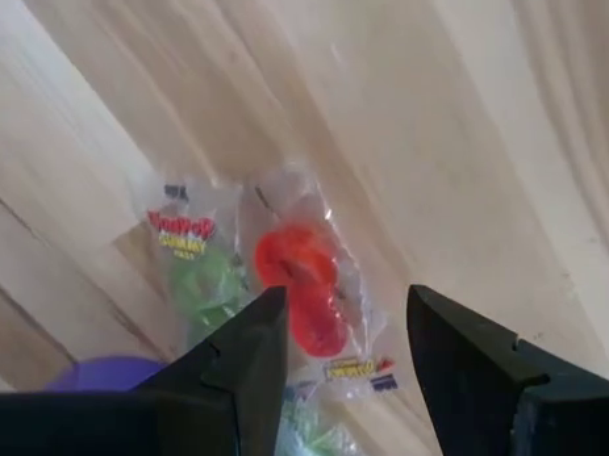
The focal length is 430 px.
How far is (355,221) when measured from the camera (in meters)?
0.126

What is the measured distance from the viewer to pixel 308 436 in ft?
0.559

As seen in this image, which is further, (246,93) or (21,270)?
(21,270)

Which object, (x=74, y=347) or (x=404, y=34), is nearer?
(x=404, y=34)

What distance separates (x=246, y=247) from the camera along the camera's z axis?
137mm

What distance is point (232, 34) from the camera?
11.0 centimetres

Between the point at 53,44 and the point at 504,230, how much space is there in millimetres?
136

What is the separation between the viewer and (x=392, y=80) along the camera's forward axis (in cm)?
10.8

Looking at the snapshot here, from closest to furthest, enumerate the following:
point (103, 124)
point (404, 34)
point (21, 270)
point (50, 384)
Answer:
point (404, 34)
point (103, 124)
point (21, 270)
point (50, 384)

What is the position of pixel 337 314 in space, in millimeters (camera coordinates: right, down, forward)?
(11, 28, 136)

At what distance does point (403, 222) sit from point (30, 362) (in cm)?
16.6

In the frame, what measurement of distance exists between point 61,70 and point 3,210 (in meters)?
0.058

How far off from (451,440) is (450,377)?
0.49 inches

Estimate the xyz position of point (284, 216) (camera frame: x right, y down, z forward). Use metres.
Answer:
(-0.006, -0.004, 0.130)

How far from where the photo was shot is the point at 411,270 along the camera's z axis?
0.428ft

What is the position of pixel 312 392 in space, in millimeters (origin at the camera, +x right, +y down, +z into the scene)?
(3, 62, 160)

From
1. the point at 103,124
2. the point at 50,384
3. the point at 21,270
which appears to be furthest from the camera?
the point at 50,384

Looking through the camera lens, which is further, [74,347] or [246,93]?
[74,347]

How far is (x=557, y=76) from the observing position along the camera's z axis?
101mm

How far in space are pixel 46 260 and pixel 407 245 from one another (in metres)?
0.126

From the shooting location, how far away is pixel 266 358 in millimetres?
76

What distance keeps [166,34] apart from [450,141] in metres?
0.080

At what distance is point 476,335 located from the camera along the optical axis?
0.075 m
